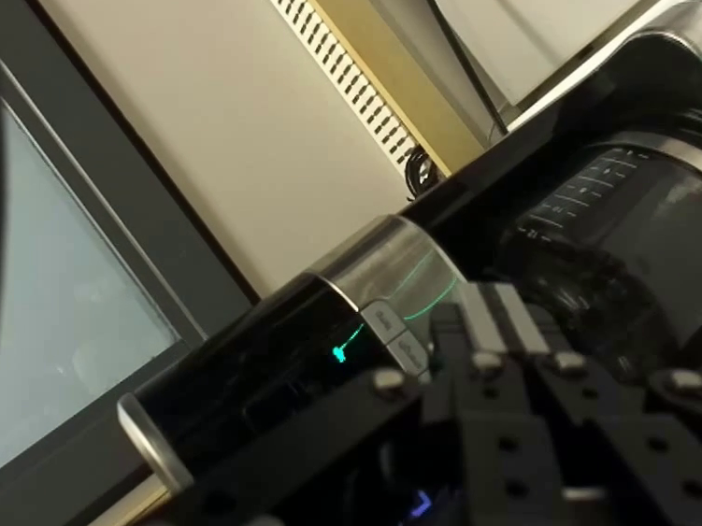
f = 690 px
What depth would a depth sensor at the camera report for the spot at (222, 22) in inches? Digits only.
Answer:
27.5
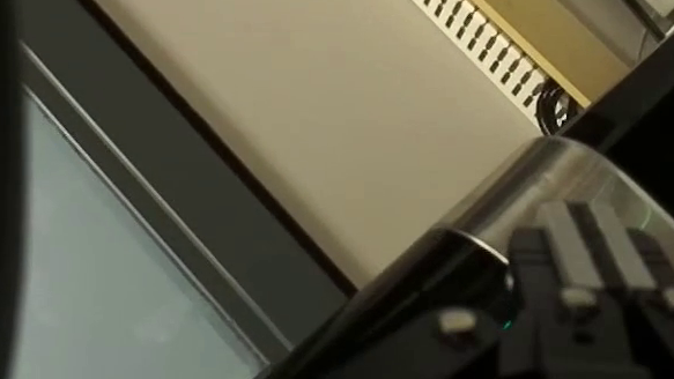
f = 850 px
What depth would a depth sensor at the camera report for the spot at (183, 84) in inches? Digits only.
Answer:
25.3
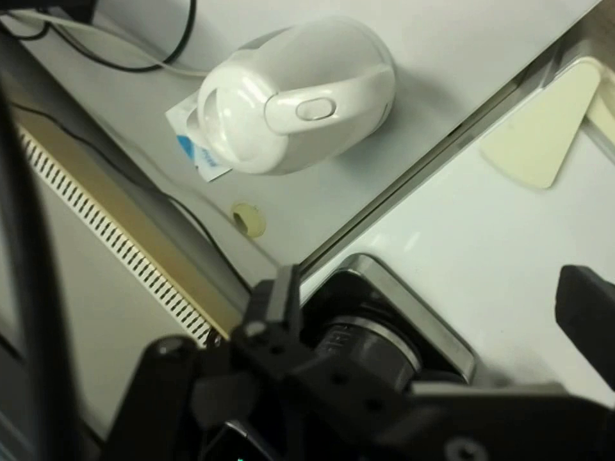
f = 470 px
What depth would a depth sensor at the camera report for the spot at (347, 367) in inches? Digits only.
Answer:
3.7
